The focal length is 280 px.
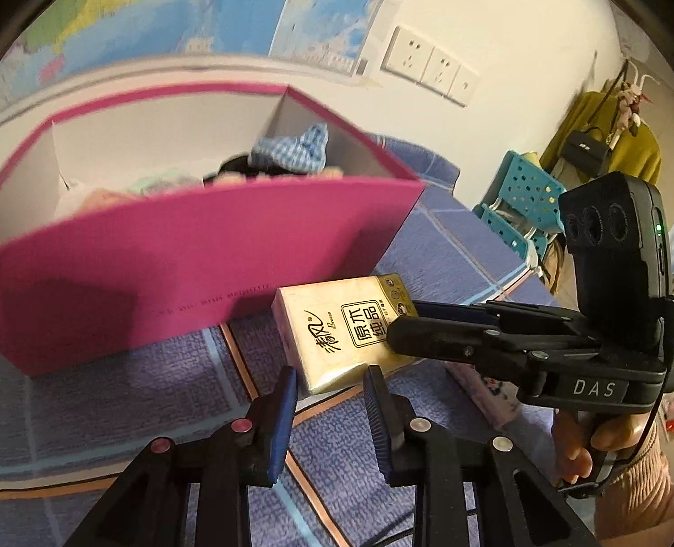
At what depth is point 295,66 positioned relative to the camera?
280mm

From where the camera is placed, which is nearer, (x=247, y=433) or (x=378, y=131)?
(x=247, y=433)

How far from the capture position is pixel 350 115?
37.9 centimetres

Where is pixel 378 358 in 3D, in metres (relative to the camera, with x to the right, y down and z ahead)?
(0.019, 0.039, 0.122)

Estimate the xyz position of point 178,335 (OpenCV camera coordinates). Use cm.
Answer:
(-10.0, 3.7, 15.0)

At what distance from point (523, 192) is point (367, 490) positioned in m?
0.86

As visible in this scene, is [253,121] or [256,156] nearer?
[256,156]

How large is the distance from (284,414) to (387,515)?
0.340 feet

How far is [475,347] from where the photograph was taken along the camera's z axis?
0.12 m

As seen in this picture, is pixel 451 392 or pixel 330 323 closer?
pixel 330 323

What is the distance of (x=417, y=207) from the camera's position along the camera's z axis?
39.4 cm

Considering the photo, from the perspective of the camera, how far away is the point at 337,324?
0.12m

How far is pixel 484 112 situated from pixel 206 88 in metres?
0.57

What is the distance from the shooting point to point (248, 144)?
0.31 m

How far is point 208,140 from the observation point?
0.898ft

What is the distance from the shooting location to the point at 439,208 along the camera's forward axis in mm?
423

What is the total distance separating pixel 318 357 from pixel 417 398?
0.10 meters

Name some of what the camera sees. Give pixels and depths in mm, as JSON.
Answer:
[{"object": "blue checked cloth", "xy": [294, 149], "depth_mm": 200}, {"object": "teal plastic stool", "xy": [519, 208], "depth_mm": 693}, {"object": "pink box", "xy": [188, 265], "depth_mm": 115}, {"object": "yellow tissue pack", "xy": [340, 328], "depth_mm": 122}, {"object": "floral tissue pack", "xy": [487, 391], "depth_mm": 168}]
